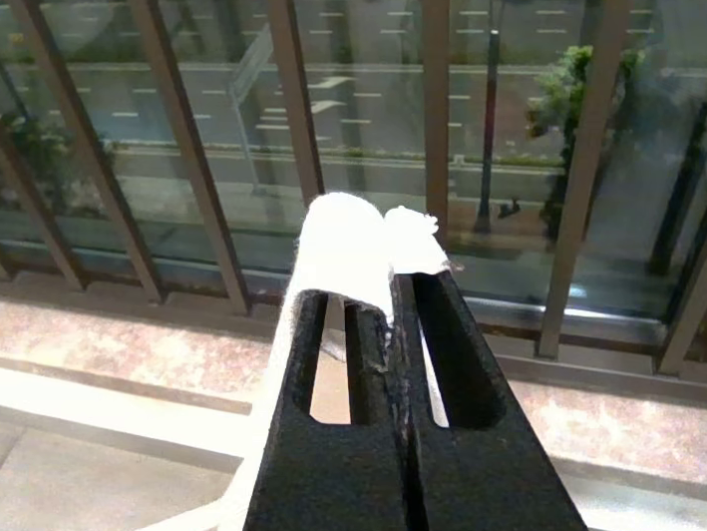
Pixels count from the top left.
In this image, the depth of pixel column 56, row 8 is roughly 61.2 cm.
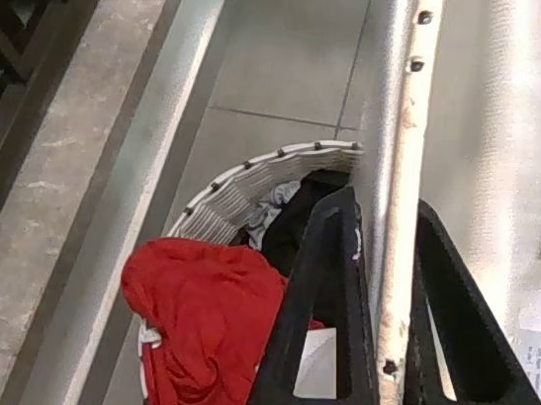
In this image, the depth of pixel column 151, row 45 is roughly 92.6 cm.
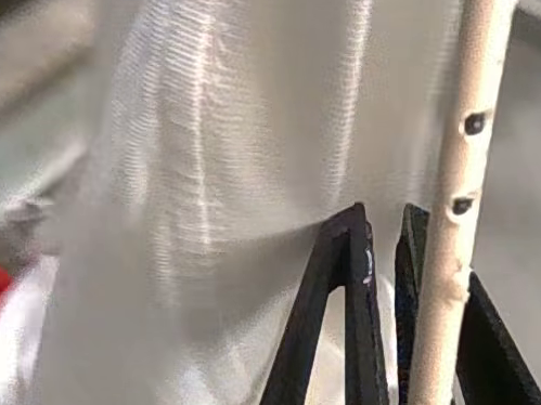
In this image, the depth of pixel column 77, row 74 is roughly 95.9 cm.
